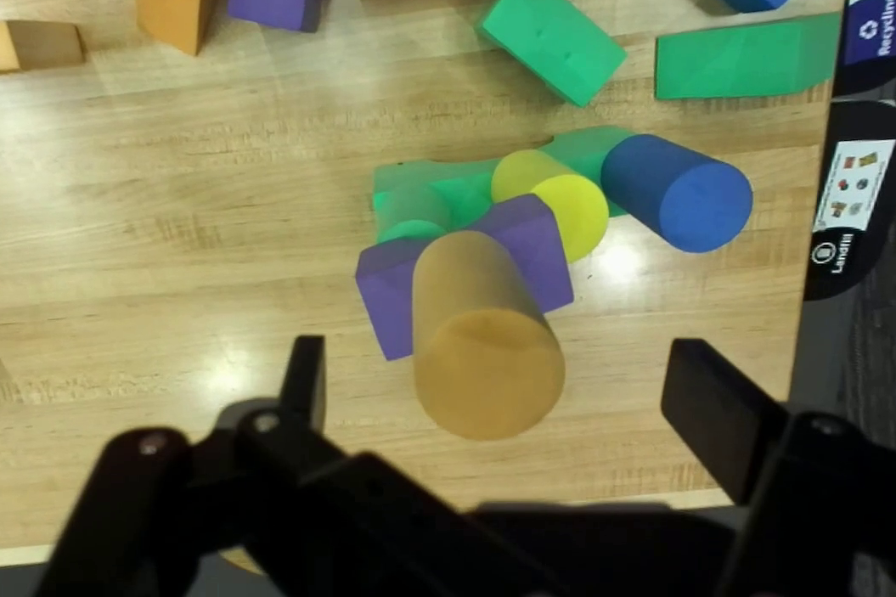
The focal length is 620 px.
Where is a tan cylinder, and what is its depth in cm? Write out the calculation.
Pixel: (486, 345)
Edge pixels: (415, 371), (536, 304)
Size in pixels = √((536 - 415)² + (371 - 304)²) = 138 px
Actual size ≈ 3.5 cm
Depth = focal length · actual size / size in pixels = 620 · 3.5 / 138 = 15.7 cm
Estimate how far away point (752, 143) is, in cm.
39.2
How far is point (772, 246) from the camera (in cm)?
41.6
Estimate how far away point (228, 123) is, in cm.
38.8
